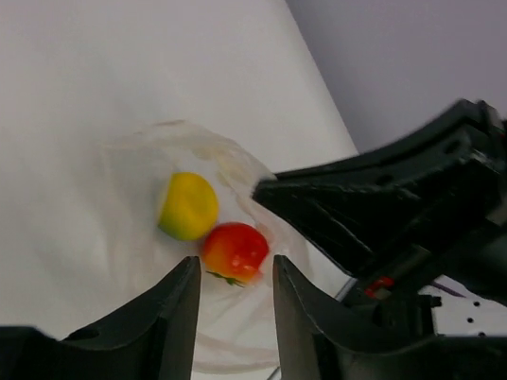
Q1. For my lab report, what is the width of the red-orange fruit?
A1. Something like 73 mm.

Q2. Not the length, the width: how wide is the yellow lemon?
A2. roughly 61 mm

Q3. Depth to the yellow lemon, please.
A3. It's 384 mm away.

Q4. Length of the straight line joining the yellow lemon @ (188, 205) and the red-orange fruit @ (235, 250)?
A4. Just about 72 mm.

